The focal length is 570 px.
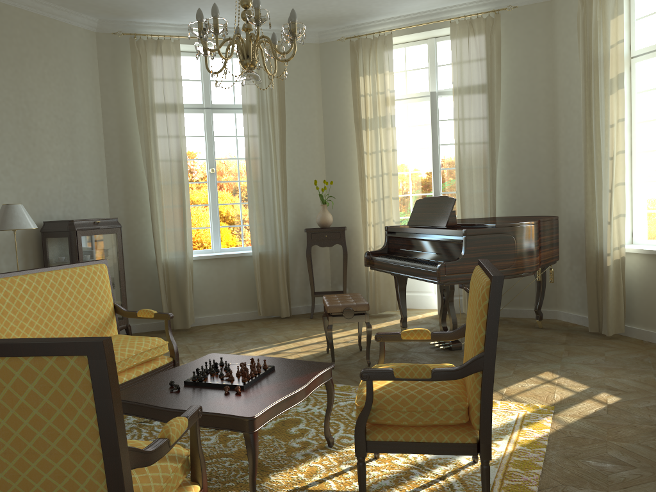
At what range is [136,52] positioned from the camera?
6.43m

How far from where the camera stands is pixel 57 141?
598 centimetres

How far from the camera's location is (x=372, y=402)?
7.95 feet

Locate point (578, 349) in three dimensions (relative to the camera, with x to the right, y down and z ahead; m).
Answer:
(2.26, 0.93, 5.11)

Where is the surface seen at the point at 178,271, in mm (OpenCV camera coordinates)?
(-1755, 304, 6664)

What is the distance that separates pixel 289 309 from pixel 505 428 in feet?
13.3

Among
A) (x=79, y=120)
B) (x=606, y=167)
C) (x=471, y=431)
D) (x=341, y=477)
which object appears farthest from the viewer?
(x=79, y=120)

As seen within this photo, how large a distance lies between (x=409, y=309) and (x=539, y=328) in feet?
5.93

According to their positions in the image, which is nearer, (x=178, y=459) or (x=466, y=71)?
(x=178, y=459)

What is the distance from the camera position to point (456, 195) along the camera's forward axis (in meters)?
6.59

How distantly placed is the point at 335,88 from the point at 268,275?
8.36ft

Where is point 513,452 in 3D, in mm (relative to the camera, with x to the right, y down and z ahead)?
(1015, 1131, 3110)

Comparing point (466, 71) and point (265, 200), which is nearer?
point (466, 71)

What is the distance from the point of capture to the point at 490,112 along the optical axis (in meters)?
6.31

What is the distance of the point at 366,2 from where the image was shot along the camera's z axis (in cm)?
625

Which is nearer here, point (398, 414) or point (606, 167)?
point (398, 414)

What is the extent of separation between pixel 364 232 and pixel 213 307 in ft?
6.91

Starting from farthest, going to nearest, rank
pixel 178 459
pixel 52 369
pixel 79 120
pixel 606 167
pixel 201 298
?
pixel 201 298 > pixel 79 120 > pixel 606 167 > pixel 178 459 > pixel 52 369

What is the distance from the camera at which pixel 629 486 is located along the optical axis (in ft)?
8.88

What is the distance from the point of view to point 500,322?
6359 mm

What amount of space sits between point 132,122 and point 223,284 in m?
2.21

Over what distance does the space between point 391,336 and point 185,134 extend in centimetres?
451

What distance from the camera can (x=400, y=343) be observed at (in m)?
5.64
